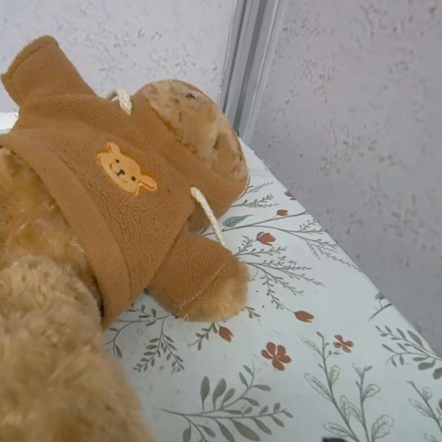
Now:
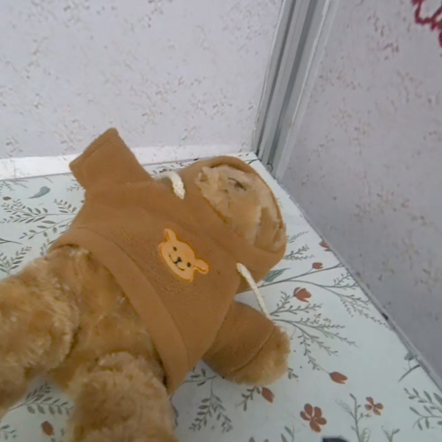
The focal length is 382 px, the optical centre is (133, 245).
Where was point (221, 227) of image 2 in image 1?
[172, 141]
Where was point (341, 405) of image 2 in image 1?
[307, 344]
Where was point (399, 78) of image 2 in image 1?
[363, 11]
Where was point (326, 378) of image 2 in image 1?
[291, 317]
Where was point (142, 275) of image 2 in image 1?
[73, 177]
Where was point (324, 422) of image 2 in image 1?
[288, 360]
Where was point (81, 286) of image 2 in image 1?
out of view
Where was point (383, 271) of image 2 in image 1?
[351, 223]
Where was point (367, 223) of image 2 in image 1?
[334, 175]
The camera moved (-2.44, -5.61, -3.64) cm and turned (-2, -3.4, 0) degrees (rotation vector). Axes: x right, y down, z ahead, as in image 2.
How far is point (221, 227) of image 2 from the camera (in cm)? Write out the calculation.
Match in image 1: (172, 141)
Lens distortion: small, but non-square pixels can throw off triangulation
Estimated depth ≈ 27.0 cm
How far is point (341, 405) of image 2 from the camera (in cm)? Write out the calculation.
Match in image 1: (307, 344)
Lens distortion: small, but non-square pixels can throw off triangulation
Estimated depth ≈ 26.7 cm
